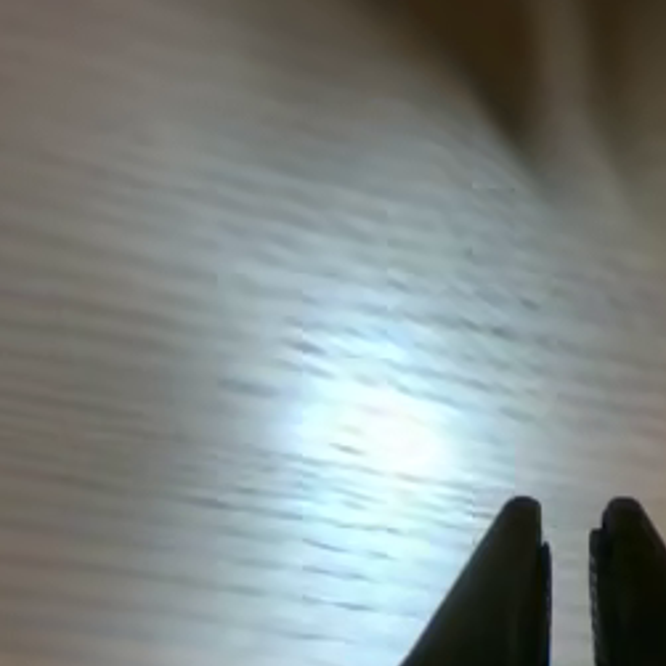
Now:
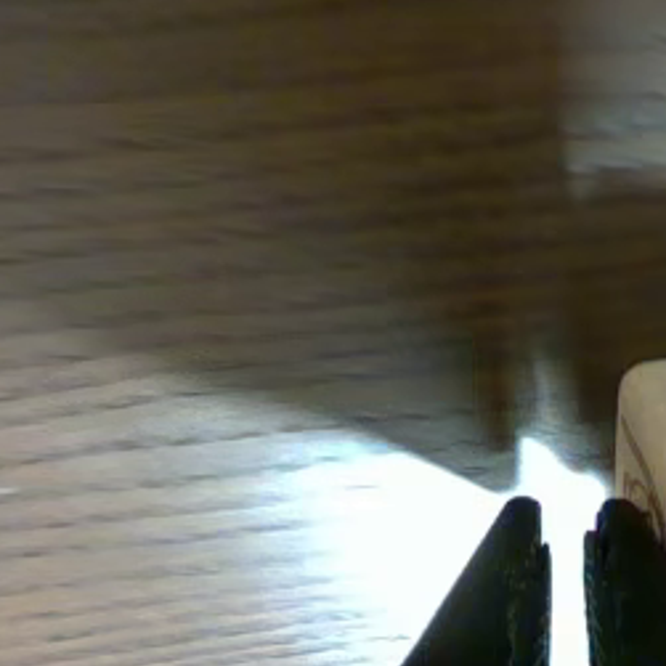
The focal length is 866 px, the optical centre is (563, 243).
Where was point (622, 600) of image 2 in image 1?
on the gripper
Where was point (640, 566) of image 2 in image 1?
on the gripper
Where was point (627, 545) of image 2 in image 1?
on the gripper
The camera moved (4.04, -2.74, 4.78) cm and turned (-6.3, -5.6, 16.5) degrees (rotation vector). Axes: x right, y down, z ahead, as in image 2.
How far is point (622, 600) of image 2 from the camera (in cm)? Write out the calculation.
In image 1: it moves with the camera, so can't triangulate
Depth ≈ 7.0 cm
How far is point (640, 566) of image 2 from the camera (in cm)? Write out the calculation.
In image 1: it moves with the camera, so can't triangulate
Depth ≈ 7.5 cm
